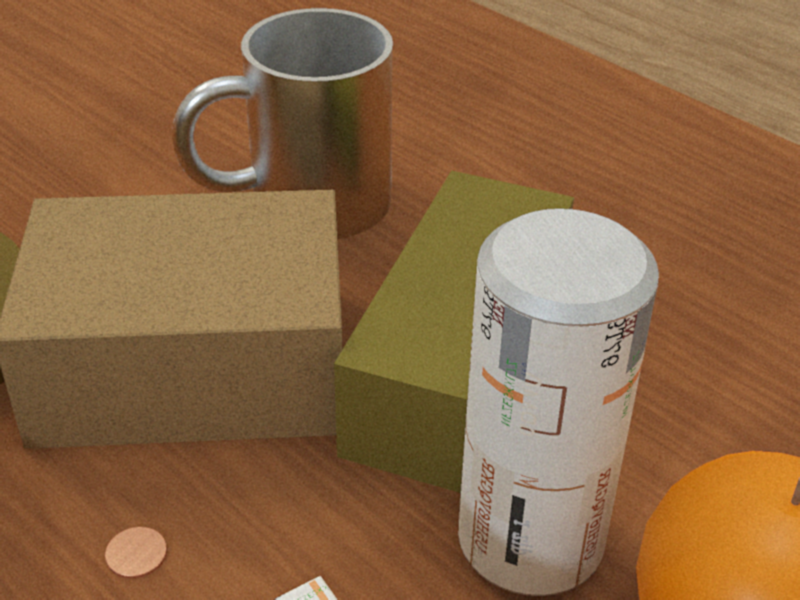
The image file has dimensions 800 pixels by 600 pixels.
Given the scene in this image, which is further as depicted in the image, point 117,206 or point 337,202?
point 337,202

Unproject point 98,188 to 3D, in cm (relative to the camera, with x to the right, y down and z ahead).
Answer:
(-15.4, -5.7, 59.9)

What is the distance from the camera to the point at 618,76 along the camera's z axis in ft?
2.27

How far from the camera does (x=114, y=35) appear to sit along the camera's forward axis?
2.374 feet

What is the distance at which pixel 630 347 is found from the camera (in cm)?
34.1

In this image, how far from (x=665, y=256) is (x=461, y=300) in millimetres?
149

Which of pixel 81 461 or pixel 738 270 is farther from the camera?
pixel 738 270

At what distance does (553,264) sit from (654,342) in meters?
0.19

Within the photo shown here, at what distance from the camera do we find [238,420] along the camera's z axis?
1.508 ft

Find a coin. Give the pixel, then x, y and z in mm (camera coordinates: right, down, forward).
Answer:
(136, 552), at (-95, 91, 422)

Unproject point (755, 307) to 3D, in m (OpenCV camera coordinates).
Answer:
(0.162, 0.003, 0.534)

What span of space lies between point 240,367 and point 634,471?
0.16m

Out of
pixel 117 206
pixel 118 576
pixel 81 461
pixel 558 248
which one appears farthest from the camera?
pixel 117 206

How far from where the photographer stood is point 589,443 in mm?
360

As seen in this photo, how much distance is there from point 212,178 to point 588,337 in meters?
0.28

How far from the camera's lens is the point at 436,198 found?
1.670 feet

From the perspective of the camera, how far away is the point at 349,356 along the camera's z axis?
0.43m

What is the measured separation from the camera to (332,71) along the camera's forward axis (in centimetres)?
58.2

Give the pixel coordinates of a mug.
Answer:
(307, 113)
